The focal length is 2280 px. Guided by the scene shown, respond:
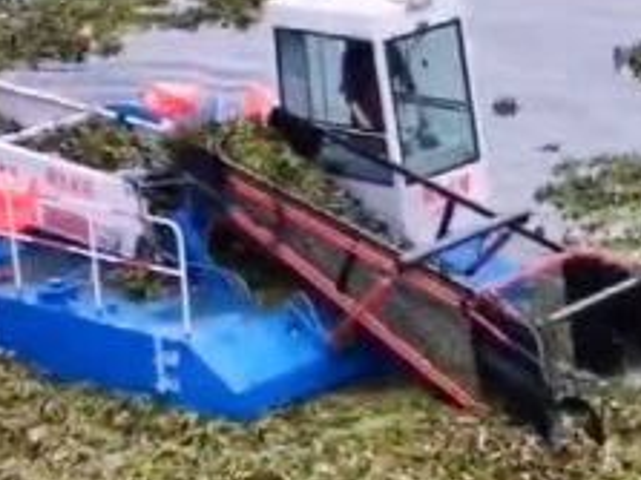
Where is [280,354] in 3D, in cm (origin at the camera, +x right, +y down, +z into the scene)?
(-24, 68, 1343)

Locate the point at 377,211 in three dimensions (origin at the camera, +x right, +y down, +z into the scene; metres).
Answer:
(0.36, -0.18, 14.40)

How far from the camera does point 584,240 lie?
16.5m

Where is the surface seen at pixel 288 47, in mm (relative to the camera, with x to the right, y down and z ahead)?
(-204, -1251, 14869)

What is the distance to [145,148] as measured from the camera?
15.0 m

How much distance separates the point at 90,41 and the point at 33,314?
1009cm

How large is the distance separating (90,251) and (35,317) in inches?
20.7

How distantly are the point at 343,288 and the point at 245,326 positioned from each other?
62cm

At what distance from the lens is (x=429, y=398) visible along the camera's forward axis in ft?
43.9

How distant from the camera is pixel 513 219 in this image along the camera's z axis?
13.6 meters

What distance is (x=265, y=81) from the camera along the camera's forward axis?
2185 cm

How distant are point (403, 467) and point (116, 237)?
8.50 ft

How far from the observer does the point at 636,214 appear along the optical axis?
55.7 ft

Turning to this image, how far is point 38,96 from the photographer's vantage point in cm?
1656

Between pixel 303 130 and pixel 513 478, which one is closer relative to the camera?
pixel 513 478

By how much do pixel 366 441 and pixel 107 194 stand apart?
2318mm

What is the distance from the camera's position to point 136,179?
45.9 feet

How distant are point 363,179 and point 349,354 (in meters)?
1.38

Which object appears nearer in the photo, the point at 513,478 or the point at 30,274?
the point at 513,478

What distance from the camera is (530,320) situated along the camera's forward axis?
41.8ft
